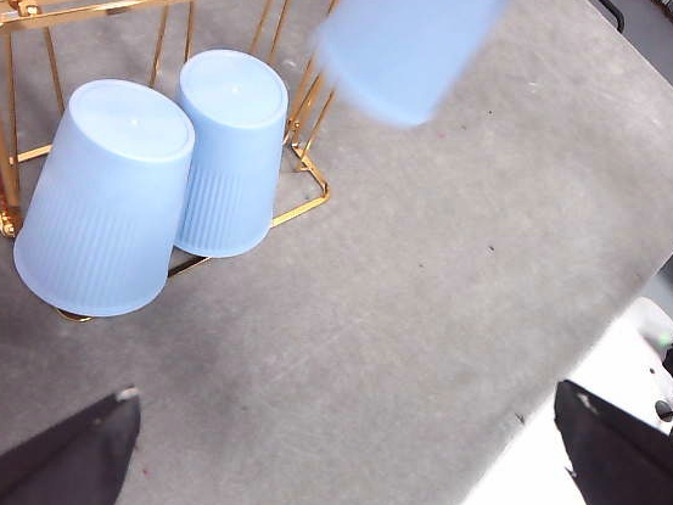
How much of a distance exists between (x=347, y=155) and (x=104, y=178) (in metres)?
0.288

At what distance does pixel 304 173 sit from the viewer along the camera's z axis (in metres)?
0.481

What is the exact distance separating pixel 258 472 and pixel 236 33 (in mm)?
399

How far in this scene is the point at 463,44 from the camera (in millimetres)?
193

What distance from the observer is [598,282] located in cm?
54.5

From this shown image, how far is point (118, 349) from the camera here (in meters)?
0.351

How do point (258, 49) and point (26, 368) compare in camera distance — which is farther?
point (258, 49)

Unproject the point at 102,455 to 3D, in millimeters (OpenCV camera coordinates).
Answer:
(-45, 39, 107)

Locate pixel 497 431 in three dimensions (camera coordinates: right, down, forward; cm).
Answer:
(12.3, 13.8, 41.9)

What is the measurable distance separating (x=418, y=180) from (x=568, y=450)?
1.406ft

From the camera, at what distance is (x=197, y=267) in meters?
0.399

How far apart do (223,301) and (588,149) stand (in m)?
0.488

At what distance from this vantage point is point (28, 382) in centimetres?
32.4

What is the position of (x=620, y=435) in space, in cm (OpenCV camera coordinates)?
(4.9, 3.1, 9.4)

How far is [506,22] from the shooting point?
73.0cm

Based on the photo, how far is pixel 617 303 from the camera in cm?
54.0

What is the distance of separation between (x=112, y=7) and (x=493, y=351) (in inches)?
14.27

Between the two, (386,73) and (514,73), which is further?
(514,73)

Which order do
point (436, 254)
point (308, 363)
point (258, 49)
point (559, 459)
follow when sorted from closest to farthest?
1. point (308, 363)
2. point (559, 459)
3. point (436, 254)
4. point (258, 49)

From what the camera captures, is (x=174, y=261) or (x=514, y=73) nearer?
(x=174, y=261)

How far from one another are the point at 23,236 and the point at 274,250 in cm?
17.7

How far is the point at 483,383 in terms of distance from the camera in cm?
43.7

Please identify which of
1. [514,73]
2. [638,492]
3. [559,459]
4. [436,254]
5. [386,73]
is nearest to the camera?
[638,492]
